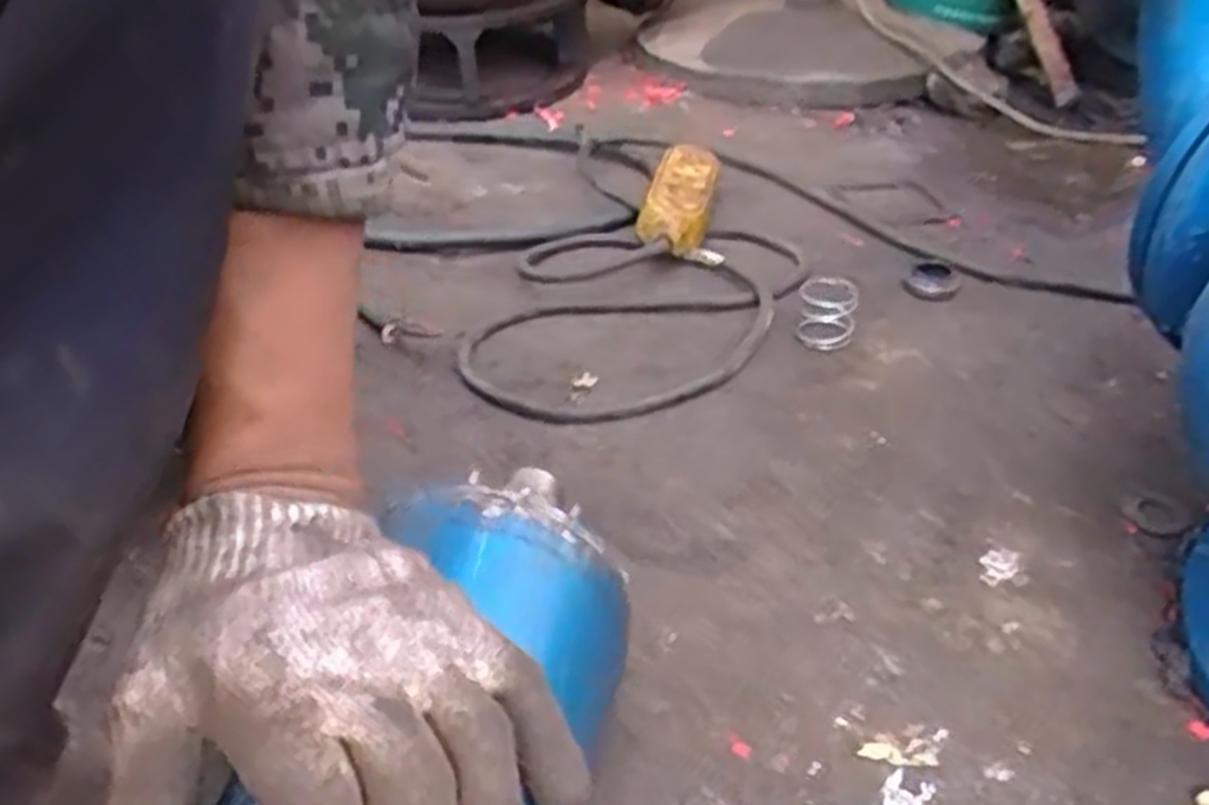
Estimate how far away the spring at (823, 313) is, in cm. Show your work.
Edges: (827, 275), (827, 352)
True size: about 5.7 cm
Apparent size = 352 - 275 = 77 px
Focal length: about 1060 px
Distance = focal length * true size / apparent size = 1060 * 5.7 / 77 = 78.5 cm
